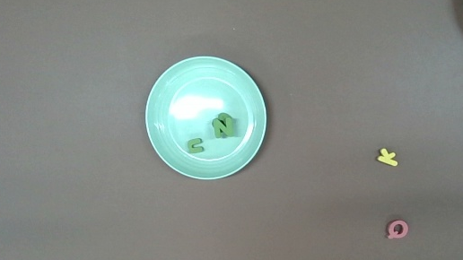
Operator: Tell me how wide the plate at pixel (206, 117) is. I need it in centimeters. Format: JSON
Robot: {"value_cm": 19.8}
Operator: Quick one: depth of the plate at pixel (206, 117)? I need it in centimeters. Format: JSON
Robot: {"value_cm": 58.7}
